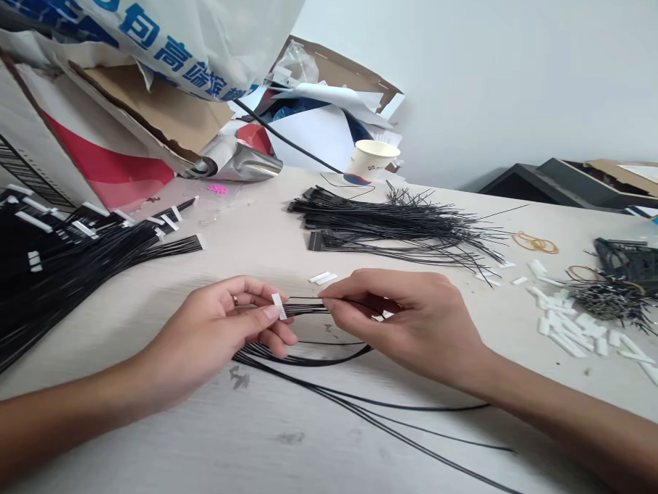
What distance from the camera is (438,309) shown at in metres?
0.153

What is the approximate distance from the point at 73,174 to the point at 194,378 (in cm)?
25.5

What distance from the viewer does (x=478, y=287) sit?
1.150 feet

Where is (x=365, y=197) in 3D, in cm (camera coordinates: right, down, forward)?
(6.0, -11.6, 44.5)

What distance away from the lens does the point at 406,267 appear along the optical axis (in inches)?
13.14

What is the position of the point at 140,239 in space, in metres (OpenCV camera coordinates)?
(-0.202, -0.011, 0.211)

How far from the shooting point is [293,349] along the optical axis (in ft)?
0.672

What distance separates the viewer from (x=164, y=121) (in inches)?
8.15

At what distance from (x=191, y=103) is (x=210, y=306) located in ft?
1.053

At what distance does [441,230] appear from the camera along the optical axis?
1.314ft

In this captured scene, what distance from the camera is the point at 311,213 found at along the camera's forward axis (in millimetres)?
351

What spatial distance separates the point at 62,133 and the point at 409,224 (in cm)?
41.7

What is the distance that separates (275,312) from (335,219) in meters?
0.218

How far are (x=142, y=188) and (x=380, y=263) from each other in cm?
33.3

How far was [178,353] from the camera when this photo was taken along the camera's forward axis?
0.375 ft

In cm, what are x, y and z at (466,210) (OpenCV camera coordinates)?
(21.1, -7.9, 45.3)

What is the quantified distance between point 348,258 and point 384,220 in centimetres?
11.2

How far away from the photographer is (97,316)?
161 millimetres
